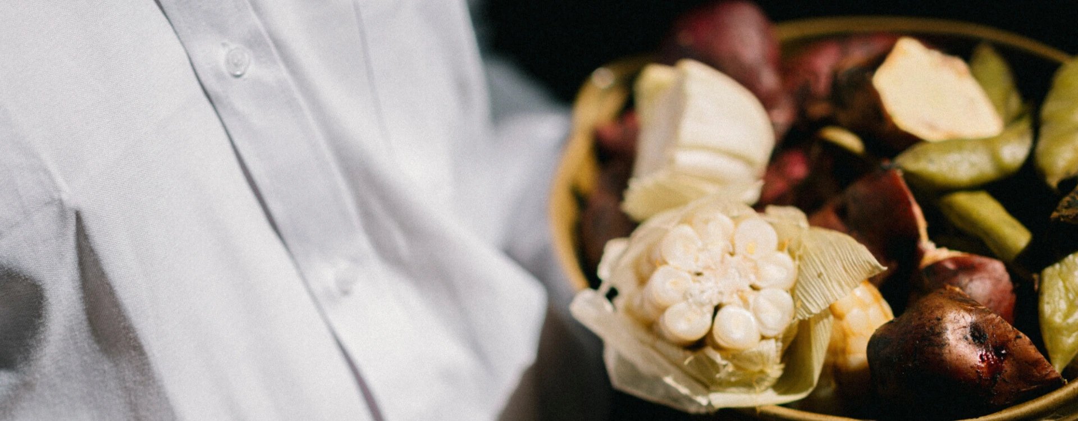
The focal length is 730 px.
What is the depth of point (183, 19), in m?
0.214
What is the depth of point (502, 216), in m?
0.378
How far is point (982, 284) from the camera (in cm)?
22.2
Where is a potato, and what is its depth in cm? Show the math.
Location: (914, 99)
Edges: (832, 92), (994, 105)
Size in the image = √((994 - 832)² + (105 - 92)²) = 163 px
Physical size ≈ 5.9 cm
Depth = focal length · physical size / size in the image = 730 · 5.9 / 163 = 26.4 cm
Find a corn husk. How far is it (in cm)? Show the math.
Location: (704, 364)
Edges: (605, 342), (881, 269)
Size in the image = √((881 - 605)² + (342 - 269)²) = 285 px
Physical size ≈ 8.9 cm
Depth = focal length · physical size / size in the image = 730 · 8.9 / 285 = 22.8 cm
